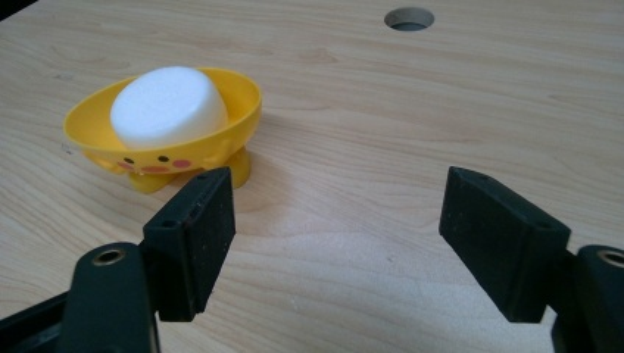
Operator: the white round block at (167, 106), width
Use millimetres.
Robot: 63 millimetres
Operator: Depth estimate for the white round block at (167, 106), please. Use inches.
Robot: 7.2 inches from the camera.
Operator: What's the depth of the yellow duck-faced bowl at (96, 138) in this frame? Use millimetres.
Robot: About 206 millimetres from the camera.
